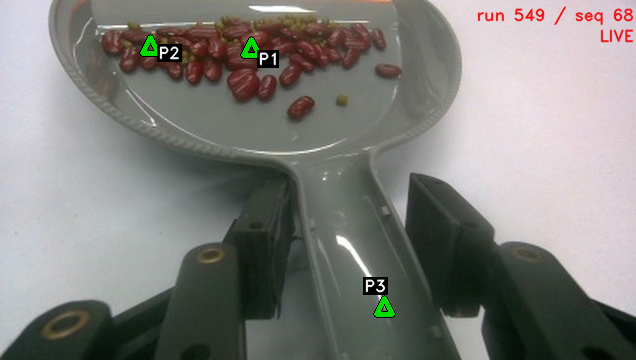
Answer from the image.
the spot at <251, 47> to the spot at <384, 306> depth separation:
8.8 cm
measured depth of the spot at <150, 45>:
15.2 cm
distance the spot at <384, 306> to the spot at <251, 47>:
13.9 cm
